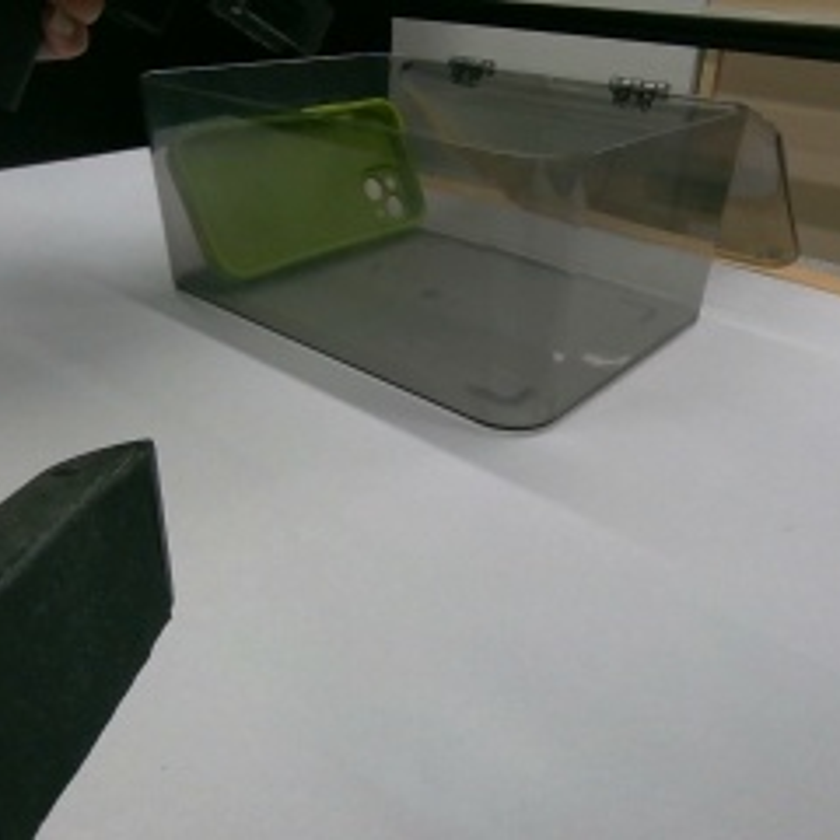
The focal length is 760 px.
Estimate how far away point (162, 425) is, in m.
0.27
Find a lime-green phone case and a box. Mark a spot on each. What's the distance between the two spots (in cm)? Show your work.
Lime-green phone case: pixel (299, 183), depth: about 28.9 cm
Box: pixel (463, 218), depth: about 24.5 cm
Difference across the image: about 6.7 cm
Depth difference = 28.9 - 24.5 = 4.4 cm
Distance = sqrt(difference across the image^2 + depth difference^2) = sqrt(6.7^2 + 4.4^2) = 8.0 cm
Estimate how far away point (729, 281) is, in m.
0.42
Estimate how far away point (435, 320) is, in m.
0.27
